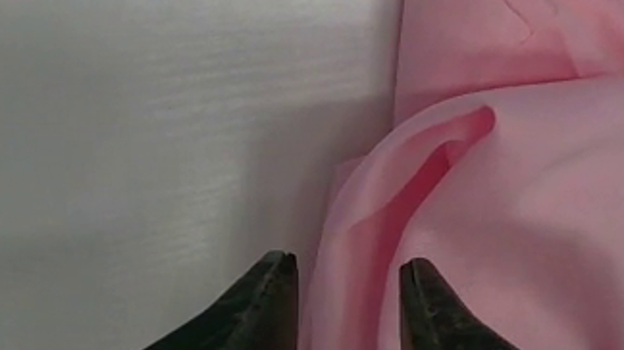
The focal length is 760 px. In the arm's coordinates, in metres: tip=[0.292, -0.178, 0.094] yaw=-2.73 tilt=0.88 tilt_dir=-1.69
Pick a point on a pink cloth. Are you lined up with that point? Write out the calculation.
Pink cloth: at (601, 160)
Spot straight below the gripper: (208, 199)
Gap right in the image ≈ 0.127 m
Gap up in the image ≈ 0.006 m
Image right, in the arm's axes = (cos(yaw), sin(yaw)) = (cos(-2.73), sin(-2.73)) = (-0.916, -0.400)
Image up, in the arm's axes = (-sin(yaw), cos(yaw)) = (0.400, -0.916)
Move = gap right * image right + gap up * image up = 0.127 * (-0.916, -0.400) + 0.006 * (0.400, -0.916) = (-0.114, -0.056) m
Target = tip + move = (0.292, -0.178) + (-0.114, -0.056) = (0.178, -0.234) m
Distance to move = sqrt((-0.114)^2 + (-0.056)^2) = 0.127 m
Lined up (within 0.02 m)? 0.127 >= 0.02, so no
